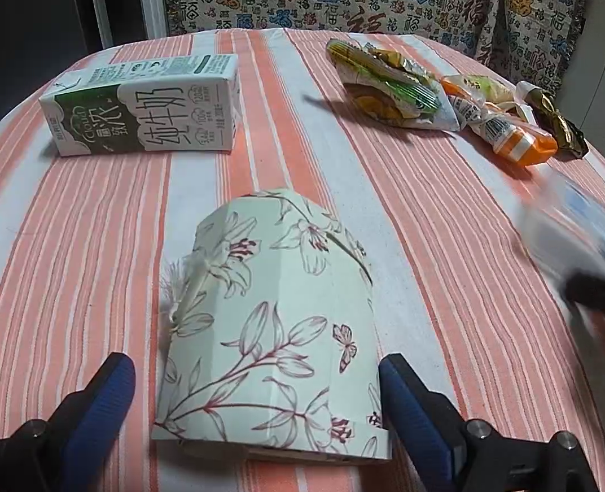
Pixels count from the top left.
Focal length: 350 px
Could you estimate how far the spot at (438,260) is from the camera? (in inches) 6.3 in
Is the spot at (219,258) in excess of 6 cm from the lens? yes
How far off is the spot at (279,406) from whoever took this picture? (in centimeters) 7.3 cm
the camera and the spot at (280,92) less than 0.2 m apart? no
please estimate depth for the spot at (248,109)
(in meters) 0.235 m
